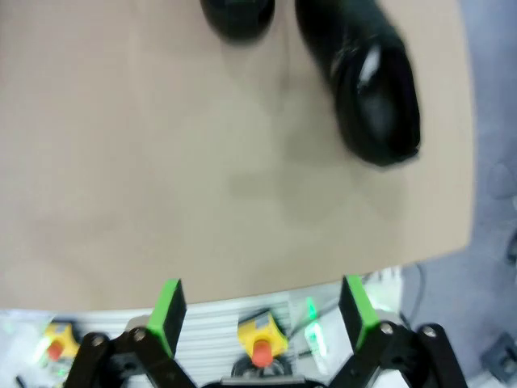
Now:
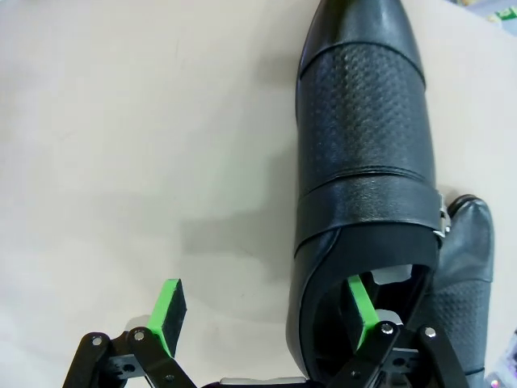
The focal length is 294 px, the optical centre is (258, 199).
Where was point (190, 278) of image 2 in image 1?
[150, 38]
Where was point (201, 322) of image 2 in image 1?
[162, 71]
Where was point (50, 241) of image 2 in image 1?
[60, 60]
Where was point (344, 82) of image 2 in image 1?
out of view
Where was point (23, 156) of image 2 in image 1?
[45, 19]
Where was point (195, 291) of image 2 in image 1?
[155, 46]
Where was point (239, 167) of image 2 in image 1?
out of view
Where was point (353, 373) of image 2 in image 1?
on the gripper
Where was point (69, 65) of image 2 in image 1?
out of view
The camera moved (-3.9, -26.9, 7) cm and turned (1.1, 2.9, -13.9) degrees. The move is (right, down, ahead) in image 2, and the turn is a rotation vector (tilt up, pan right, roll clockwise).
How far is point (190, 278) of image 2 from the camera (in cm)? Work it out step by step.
In image 1: (150, 38)
Lens distortion: too large to triangulate
Estimated depth ≈ 21.9 cm
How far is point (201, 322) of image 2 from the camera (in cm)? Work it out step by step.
In image 1: (162, 71)
Lens distortion: too large to triangulate
Estimated depth ≈ 23.1 cm
